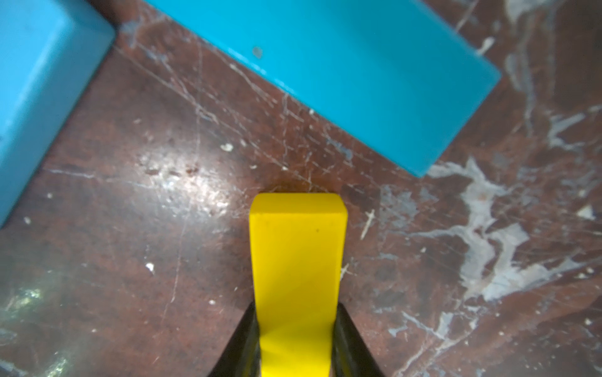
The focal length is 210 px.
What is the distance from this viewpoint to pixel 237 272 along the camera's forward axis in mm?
89

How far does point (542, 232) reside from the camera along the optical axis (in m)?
0.086

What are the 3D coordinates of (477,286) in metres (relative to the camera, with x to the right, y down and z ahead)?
(0.083, 0.041, 0.096)

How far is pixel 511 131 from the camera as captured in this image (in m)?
0.071

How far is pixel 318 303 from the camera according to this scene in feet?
0.246

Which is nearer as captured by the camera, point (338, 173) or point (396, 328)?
point (338, 173)

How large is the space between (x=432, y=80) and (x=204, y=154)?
6.8 centimetres

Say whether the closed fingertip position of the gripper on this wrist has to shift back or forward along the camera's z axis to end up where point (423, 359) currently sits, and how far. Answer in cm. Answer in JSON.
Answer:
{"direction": "forward", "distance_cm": 1.9}

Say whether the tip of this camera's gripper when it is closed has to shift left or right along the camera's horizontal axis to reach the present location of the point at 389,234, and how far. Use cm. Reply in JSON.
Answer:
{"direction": "right", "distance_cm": 3.7}

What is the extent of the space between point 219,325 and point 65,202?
77 mm

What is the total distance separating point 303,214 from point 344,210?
1.3cm

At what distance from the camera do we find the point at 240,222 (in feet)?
0.264

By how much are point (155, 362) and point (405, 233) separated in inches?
5.38

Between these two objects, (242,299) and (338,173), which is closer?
(338,173)

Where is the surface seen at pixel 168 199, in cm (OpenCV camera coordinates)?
(-4.6, 0.4, 7.6)

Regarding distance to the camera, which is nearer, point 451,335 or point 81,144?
point 81,144

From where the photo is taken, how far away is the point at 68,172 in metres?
0.071

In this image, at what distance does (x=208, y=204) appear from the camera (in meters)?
0.077

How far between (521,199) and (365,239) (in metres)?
0.060

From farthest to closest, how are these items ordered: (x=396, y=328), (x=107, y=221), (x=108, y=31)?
(x=396, y=328) → (x=107, y=221) → (x=108, y=31)

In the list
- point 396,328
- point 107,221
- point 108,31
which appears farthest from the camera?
point 396,328

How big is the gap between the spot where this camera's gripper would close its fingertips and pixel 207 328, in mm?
45

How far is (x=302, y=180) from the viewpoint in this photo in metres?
0.075

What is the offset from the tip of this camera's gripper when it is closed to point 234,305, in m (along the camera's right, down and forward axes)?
(-0.028, -0.001, 0.001)

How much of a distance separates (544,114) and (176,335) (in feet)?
0.552

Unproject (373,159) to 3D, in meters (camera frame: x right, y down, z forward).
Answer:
(0.027, -0.009, 0.073)

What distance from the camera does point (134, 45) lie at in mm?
59
